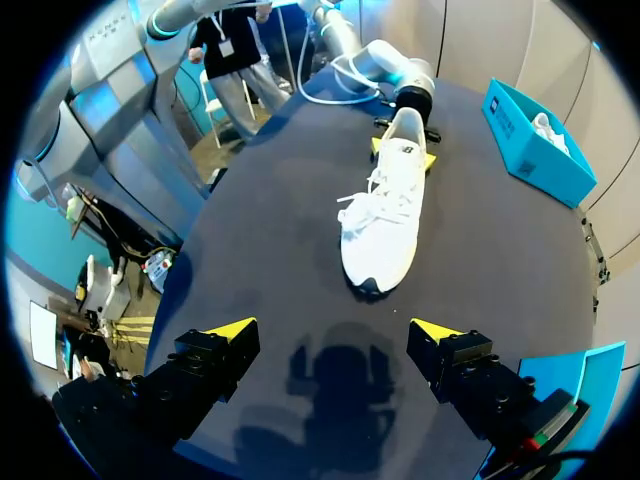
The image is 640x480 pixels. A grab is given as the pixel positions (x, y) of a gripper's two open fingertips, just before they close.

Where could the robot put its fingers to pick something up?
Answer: [[363, 184], [427, 198]]

